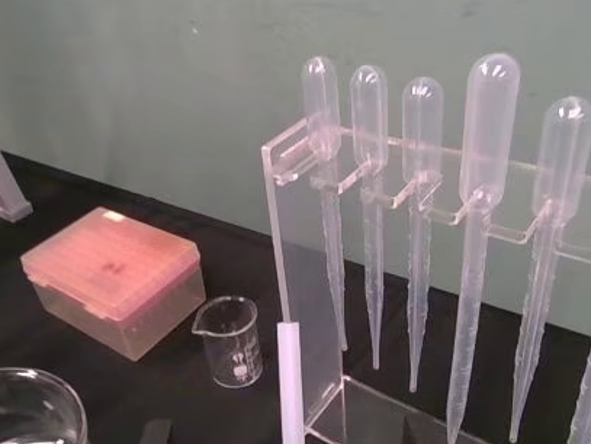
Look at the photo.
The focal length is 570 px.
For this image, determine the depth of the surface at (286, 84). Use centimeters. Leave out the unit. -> 75.0
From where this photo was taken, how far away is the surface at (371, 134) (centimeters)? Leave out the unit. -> 21.9
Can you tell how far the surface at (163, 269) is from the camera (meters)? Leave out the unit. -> 0.398
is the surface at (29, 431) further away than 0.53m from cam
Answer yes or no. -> No
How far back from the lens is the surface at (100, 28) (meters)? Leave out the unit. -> 0.895
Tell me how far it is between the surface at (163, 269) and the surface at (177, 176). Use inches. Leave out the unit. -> 24.2
